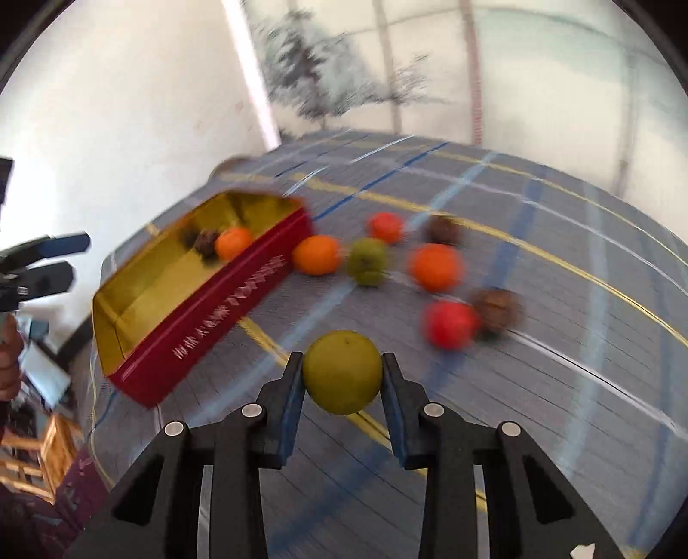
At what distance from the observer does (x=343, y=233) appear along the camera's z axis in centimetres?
27.7

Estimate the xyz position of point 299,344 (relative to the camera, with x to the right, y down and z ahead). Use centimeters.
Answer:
(-3.1, 3.7, 18.8)

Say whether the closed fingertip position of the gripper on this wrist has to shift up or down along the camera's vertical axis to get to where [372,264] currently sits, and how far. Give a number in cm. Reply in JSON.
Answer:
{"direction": "up", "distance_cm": 5.7}

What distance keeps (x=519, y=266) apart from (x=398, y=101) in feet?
3.63

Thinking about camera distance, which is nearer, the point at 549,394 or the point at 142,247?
the point at 549,394

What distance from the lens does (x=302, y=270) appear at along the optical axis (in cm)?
22.9

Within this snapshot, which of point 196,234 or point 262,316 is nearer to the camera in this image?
point 262,316

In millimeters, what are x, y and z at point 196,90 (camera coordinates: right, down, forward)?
(-937, -1303, 1136)

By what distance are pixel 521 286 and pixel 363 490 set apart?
19.1 cm

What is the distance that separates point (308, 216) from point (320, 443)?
0.626ft

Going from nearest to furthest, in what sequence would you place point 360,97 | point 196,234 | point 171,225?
point 171,225
point 196,234
point 360,97

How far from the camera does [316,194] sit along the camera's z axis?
1.185 ft

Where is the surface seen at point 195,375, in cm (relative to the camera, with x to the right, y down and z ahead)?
(-11.6, 6.6, 18.1)

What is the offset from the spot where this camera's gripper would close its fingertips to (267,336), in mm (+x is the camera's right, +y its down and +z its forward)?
(-59, -3, 69)

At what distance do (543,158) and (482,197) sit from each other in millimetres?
576

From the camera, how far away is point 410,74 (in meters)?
0.76

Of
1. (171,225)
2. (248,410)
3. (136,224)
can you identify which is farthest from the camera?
(136,224)

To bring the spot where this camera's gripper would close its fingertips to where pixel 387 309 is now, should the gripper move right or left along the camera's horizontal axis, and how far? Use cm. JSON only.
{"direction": "right", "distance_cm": 3.2}

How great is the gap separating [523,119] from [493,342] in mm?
783

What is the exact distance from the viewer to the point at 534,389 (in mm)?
127

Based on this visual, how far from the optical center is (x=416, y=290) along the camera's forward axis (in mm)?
204

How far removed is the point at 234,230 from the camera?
26.4 centimetres

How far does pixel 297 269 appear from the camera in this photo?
24.7 cm

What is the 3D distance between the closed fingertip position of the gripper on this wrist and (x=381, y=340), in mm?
55

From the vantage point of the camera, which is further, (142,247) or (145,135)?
(145,135)

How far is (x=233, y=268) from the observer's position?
0.19m

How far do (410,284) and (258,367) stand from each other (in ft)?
0.44
